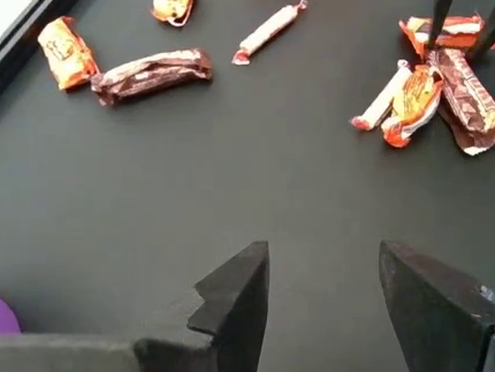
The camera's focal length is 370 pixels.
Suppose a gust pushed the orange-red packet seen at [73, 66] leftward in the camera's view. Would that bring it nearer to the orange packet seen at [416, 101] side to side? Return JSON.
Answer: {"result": "no"}
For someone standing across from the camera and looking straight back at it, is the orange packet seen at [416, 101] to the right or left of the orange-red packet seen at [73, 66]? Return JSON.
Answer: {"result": "left"}
